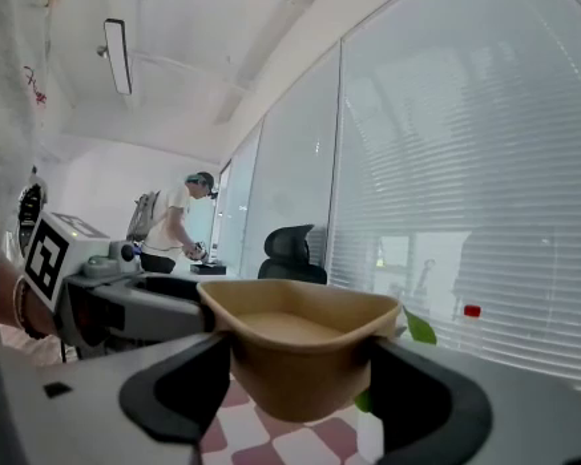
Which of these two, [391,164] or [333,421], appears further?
[391,164]

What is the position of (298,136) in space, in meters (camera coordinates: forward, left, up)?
(1.205, -0.045, 0.609)

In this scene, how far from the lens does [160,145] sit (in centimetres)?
299.7

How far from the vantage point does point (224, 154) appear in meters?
3.23

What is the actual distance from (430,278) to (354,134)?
646mm

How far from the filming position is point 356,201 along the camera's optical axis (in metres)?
0.75

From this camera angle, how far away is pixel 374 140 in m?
0.70

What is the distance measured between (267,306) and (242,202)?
191.1 cm

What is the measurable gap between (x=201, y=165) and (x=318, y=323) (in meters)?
3.78

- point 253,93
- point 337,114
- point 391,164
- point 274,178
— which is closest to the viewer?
point 391,164

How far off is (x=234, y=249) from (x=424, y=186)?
71.56 inches

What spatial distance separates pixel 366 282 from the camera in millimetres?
658

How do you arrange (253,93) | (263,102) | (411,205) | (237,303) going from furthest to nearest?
(253,93) → (263,102) → (411,205) → (237,303)

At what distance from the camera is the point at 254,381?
0.08m

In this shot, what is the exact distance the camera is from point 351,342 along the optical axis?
74 millimetres

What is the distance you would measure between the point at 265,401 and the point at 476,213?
58.2cm

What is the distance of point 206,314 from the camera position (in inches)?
4.88

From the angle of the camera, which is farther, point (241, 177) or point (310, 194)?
point (241, 177)

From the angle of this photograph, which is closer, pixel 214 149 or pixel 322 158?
pixel 322 158

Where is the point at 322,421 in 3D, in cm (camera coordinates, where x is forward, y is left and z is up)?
(26.6, -5.1, -33.1)

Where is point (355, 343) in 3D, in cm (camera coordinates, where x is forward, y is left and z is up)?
(7.5, -2.7, -4.7)

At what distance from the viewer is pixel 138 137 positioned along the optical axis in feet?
9.22

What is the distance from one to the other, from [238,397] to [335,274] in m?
0.57
